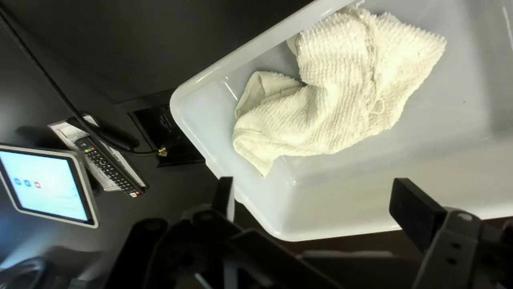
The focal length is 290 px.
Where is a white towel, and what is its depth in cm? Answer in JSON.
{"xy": [336, 88], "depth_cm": 28.6}
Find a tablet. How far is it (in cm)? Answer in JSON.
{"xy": [44, 185], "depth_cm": 64.9}
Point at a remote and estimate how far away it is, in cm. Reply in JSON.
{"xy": [108, 166], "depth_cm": 57.6}
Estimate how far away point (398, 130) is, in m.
0.368
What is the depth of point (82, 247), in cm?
95.6
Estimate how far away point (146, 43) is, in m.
0.401
